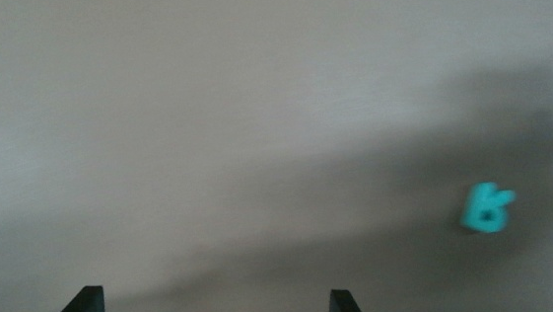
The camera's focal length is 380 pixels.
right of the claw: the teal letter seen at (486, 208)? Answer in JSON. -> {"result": true}
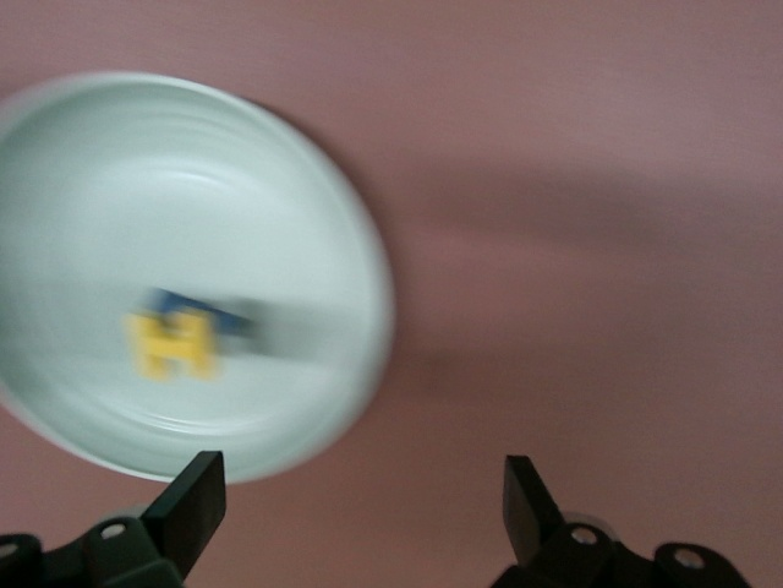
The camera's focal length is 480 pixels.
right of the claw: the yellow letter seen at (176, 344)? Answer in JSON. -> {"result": false}
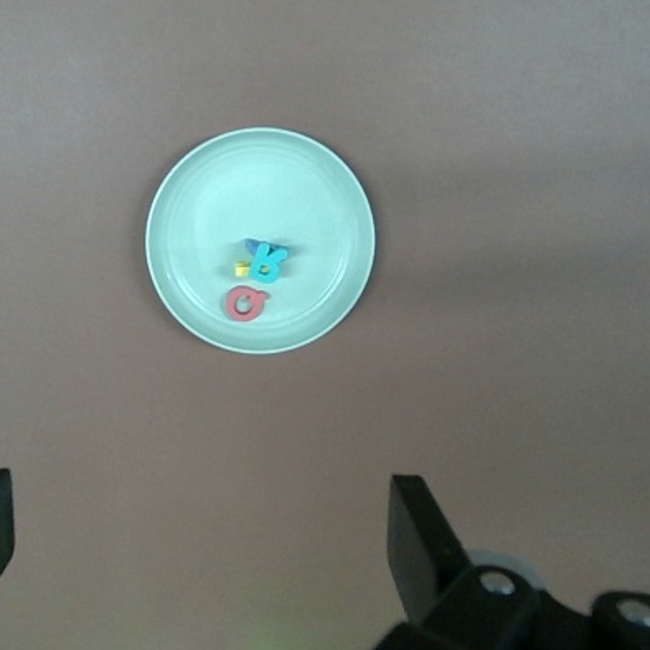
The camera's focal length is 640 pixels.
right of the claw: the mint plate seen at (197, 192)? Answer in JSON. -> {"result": false}
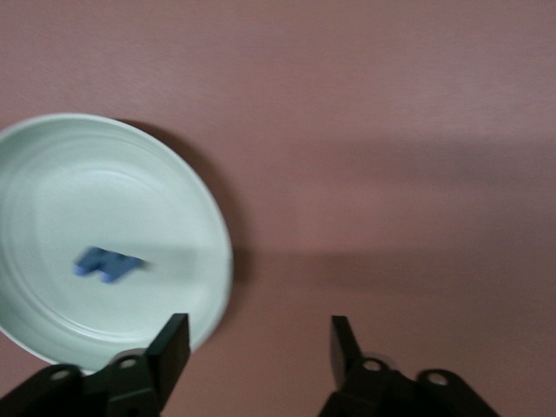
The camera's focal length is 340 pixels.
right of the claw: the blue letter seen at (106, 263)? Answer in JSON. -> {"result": false}
